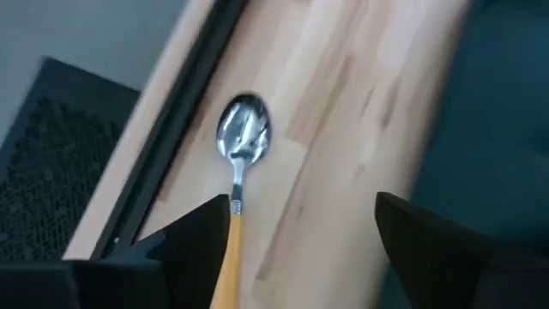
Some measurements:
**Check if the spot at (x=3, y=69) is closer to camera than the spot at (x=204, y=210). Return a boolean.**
false

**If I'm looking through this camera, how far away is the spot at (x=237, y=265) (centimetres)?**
21.2 centimetres

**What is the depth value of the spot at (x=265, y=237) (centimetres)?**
22.1 centimetres

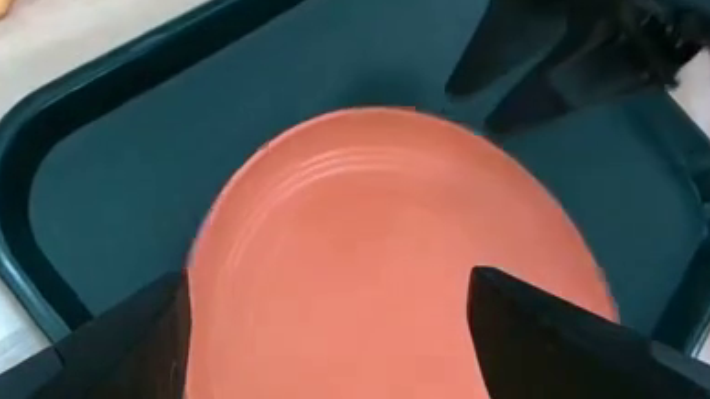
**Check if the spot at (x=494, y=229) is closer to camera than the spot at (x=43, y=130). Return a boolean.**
false

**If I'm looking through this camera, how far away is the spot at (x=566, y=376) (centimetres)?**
8.0 centimetres

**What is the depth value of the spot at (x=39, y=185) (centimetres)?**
27.2 centimetres

